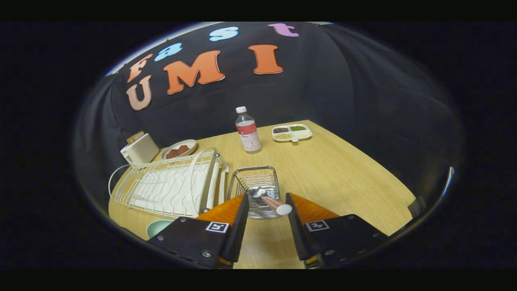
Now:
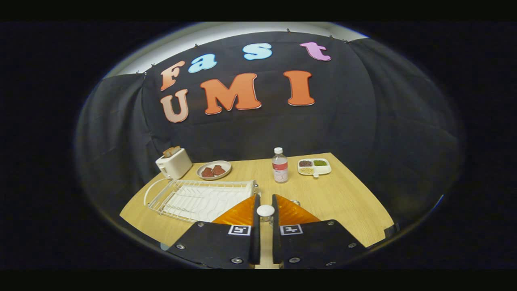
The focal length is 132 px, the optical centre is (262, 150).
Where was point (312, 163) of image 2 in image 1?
[288, 129]
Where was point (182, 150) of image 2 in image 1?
[146, 135]
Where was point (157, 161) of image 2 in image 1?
[121, 150]
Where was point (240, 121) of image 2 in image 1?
[204, 96]
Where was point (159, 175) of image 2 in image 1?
[130, 169]
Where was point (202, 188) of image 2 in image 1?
[163, 171]
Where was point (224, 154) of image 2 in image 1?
[191, 134]
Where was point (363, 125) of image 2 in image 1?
[340, 91]
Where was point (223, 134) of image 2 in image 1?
[187, 112]
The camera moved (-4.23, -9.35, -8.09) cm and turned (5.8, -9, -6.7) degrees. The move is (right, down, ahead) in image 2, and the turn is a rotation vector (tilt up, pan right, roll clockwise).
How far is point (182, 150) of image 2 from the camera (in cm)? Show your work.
Same point in image 1: (146, 135)
Lens distortion: too large to triangulate
Depth ≈ 65.0 cm
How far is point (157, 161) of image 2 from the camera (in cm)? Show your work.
Same point in image 1: (121, 150)
Lens distortion: too large to triangulate
Depth ≈ 51.9 cm
